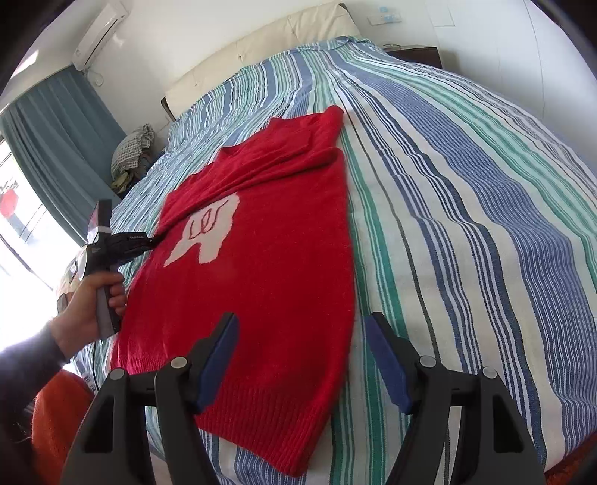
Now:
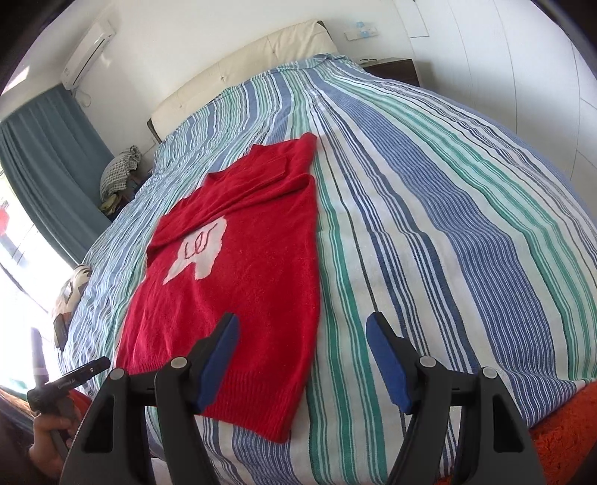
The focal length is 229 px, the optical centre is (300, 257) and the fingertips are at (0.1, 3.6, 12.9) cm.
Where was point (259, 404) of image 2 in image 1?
[271, 425]
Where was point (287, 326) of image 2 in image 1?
[311, 330]
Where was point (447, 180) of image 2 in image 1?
[496, 167]
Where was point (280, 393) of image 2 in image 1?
[299, 417]
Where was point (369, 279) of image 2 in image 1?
[419, 277]
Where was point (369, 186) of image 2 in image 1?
[410, 165]
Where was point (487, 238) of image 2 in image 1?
[548, 238]
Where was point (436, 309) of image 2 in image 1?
[494, 320]
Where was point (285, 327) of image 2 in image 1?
[308, 330]
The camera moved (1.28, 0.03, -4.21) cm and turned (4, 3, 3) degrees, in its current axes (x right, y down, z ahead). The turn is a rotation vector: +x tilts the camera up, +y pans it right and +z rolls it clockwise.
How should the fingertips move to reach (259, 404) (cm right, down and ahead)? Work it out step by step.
Match in image 1: (271, 425)
Lens distortion: too large to triangulate
Depth ≈ 14.3 cm
Right of the camera ≈ -3.1 cm
Down from the camera ≈ 10.9 cm
From the fingertips = (right, down, depth) − fingertips = (-3.1, 10.9, 14.3) − (0.1, 3.6, 12.9) = (-3.2, 7.3, 1.4) cm
If I closed now, would that point be between the fingertips? no
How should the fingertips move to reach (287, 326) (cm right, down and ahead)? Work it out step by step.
Match in image 1: (311, 330)
Lens distortion: small
Corrected for the turn = (311, 330) rotated by (-4, -3, -3) degrees = (303, 348)
Disparity in y = 348 − 326 = 22 px
Pixels from centre = 348 − 257 = 91 px
Depth = (focal length × move down − pixels from centre × move ahead) ÷ disparity = (229 × 0.03 − 91 × (-4.21)) ÷ 22 = (6.87 − (-383.11)) ÷ 22 = 389.98 ÷ 22 = 17.7 cm
Right of the camera ≈ -1.1 cm
Down from the camera ≈ 5.5 cm
From the fingertips = (right, down, depth) − fingertips = (-1.1, 5.5, 17.7) − (0.1, 3.6, 12.9) = (-1.2, 1.9, 4.8) cm
If I closed now, would that point be between the fingertips? no
